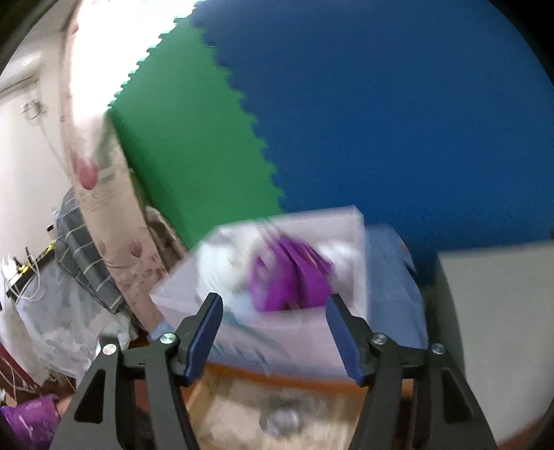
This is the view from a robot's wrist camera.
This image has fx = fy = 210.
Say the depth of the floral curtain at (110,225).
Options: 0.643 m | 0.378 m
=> 0.643 m
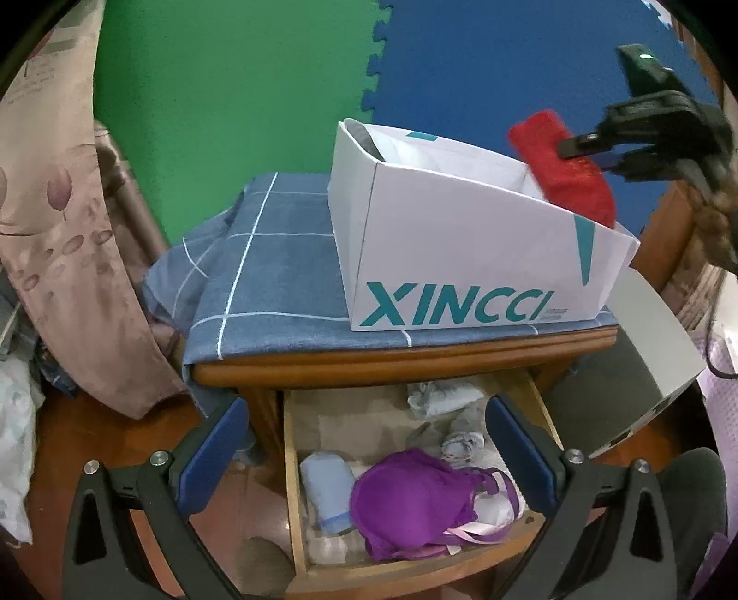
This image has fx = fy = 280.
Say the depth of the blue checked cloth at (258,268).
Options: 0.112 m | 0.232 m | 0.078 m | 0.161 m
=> 0.232 m
